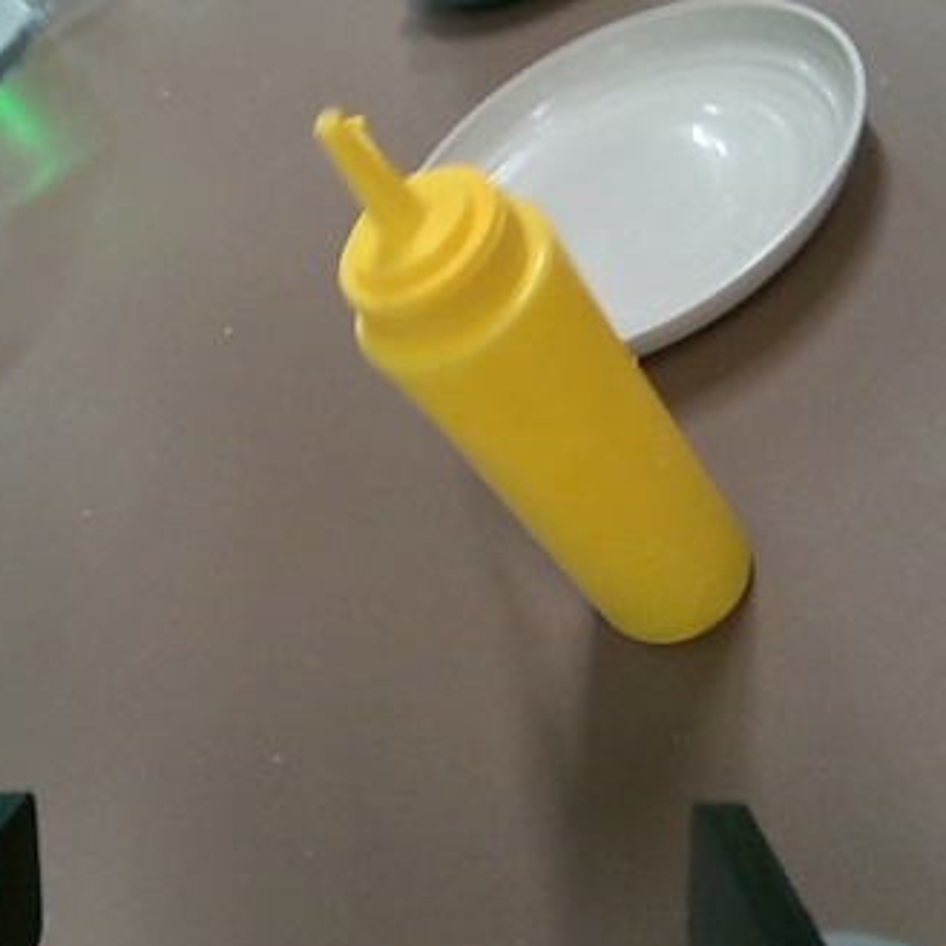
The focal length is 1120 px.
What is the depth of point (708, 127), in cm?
44.1
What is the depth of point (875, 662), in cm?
27.7
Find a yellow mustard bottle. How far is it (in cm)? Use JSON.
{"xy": [481, 320], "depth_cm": 21.6}
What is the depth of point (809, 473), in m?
0.32
